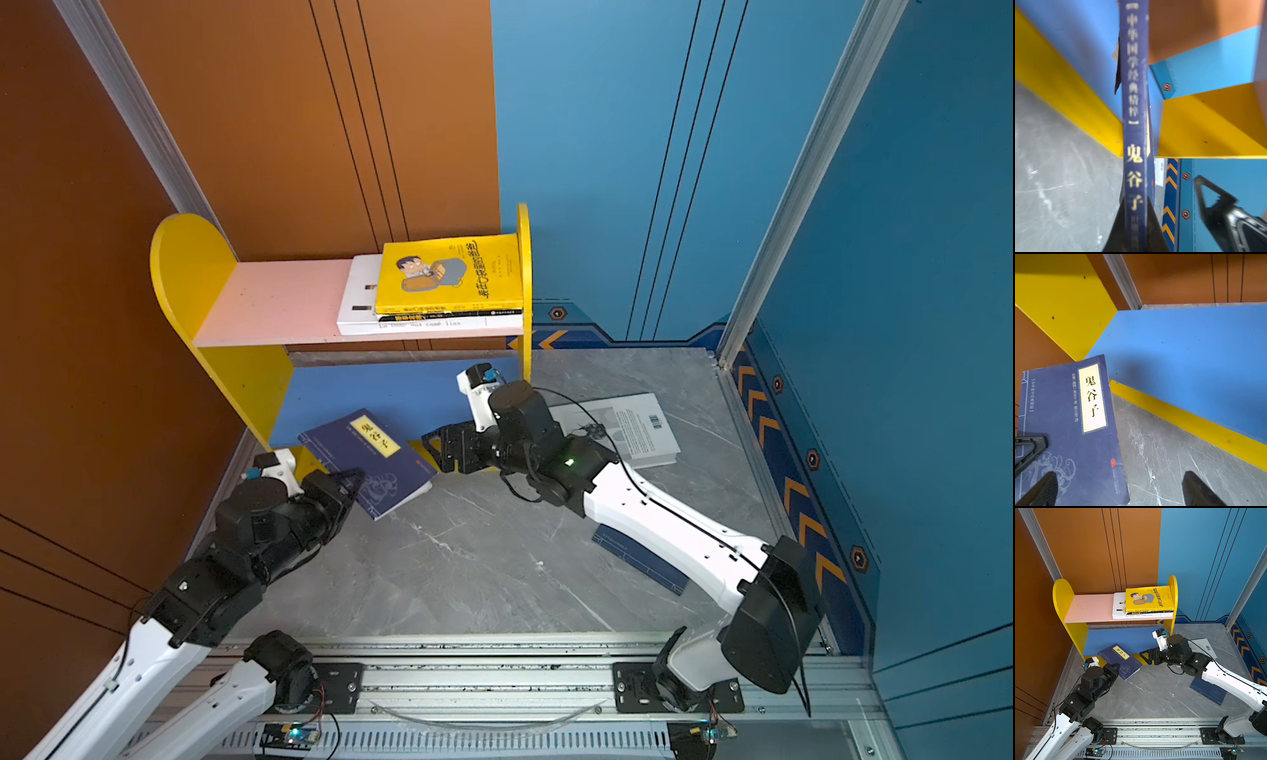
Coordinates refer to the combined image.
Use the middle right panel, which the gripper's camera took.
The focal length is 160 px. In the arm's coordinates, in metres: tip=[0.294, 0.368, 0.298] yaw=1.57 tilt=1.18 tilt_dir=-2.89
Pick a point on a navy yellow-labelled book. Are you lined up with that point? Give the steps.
Navy yellow-labelled book: at (1075, 428)
Going straight down, the gripper lands at: (1176, 496)
Offset right in the picture ~ -0.088 m
Offset up in the picture ~ 0.067 m
Picture right, in the arm's axes = (cos(yaw), sin(yaw)) = (cos(1.57), sin(1.57)) = (0.001, 1.000)
Picture up, in the arm's axes = (-sin(yaw), cos(yaw)) = (-1.000, 0.001)
Move = offset right * picture right + offset up * picture up = -0.088 * (0.001, 1.000) + 0.067 * (-1.000, 0.001) = (-0.067, -0.088) m
New position = tip + move = (0.294, 0.368) + (-0.067, -0.088) = (0.227, 0.280) m
Distance to move = sqrt((-0.067)**2 + (-0.088)**2) = 0.111 m
Lined up (within 0.02 m)? 0.111 >= 0.02, so no
